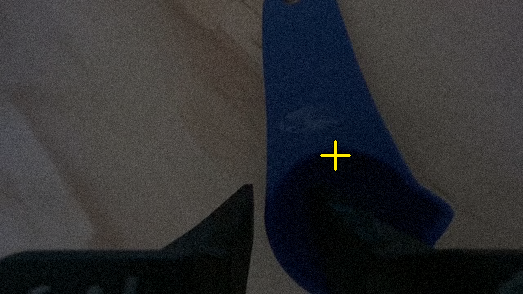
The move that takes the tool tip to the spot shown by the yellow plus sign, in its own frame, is 17mm right, 19mm up and 6mm back.
